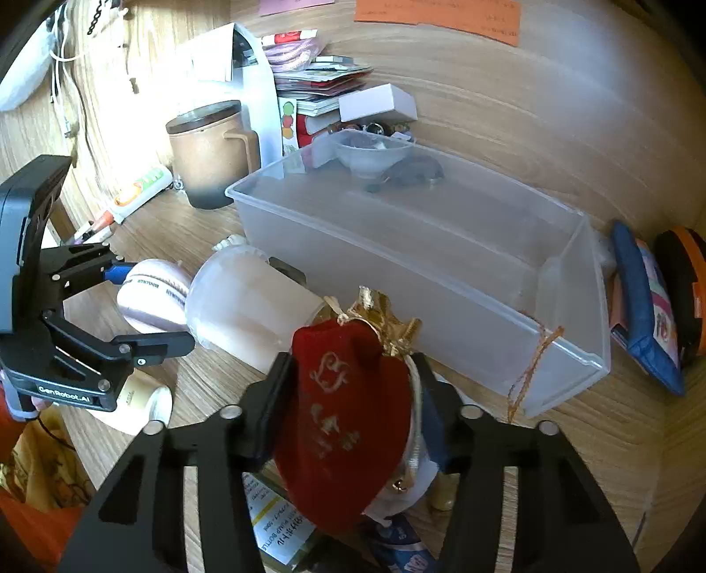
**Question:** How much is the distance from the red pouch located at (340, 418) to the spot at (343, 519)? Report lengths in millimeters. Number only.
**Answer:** 40

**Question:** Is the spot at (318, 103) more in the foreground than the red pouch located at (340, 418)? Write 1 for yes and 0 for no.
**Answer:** 0

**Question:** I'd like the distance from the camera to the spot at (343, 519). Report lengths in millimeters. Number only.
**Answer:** 73

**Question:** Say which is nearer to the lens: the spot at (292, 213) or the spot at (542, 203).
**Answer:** spot at (292, 213)

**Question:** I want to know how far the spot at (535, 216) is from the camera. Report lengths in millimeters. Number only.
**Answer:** 198

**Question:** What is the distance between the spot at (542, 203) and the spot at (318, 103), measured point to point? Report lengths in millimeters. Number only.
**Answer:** 253

